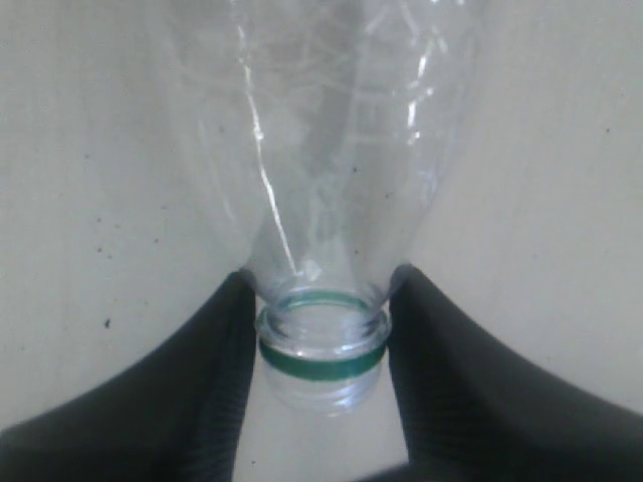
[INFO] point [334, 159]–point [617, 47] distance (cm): 8
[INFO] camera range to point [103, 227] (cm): 14
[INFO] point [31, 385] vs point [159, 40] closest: point [159, 40]
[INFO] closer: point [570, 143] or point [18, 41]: point [18, 41]
